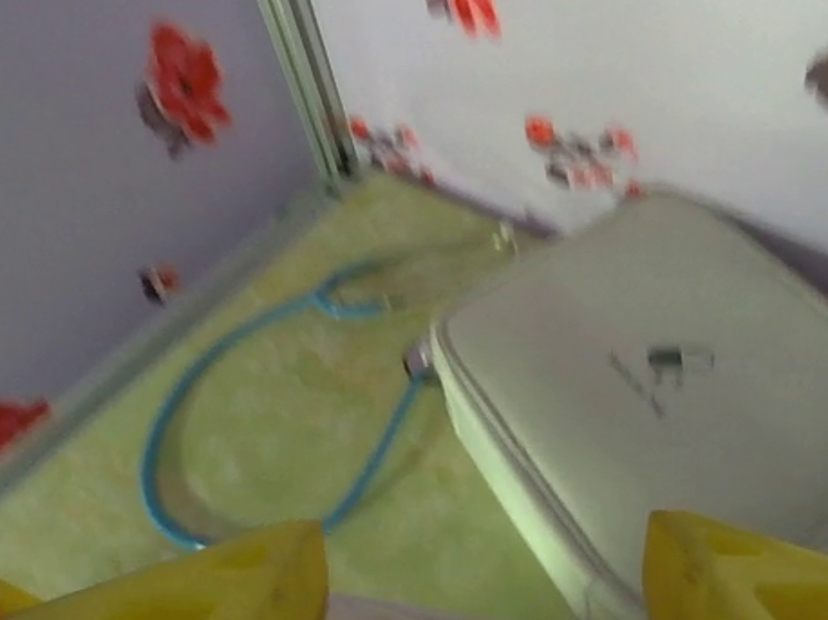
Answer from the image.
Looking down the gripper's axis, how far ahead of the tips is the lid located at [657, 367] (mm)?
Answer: 298 mm.
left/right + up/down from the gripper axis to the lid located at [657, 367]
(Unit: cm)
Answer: Right 11.1 cm and down 16.0 cm.
